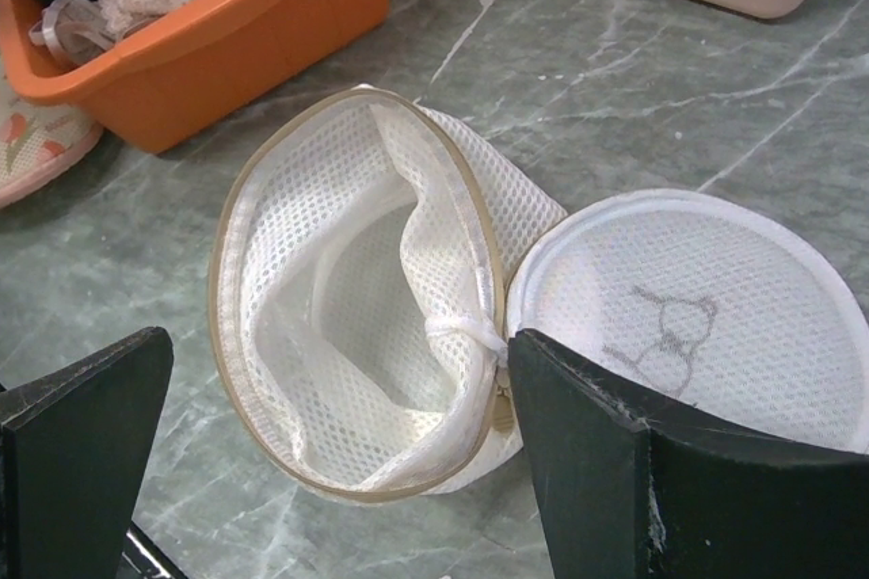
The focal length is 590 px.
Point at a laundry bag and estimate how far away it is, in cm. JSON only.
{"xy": [357, 431], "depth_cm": 27.0}
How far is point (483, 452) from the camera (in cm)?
26.0
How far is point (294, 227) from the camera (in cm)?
27.3
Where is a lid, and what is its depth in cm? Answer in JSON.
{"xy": [673, 284], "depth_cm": 29.0}
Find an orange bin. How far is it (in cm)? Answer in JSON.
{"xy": [289, 11], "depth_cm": 38.0}
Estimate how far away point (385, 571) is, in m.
0.27
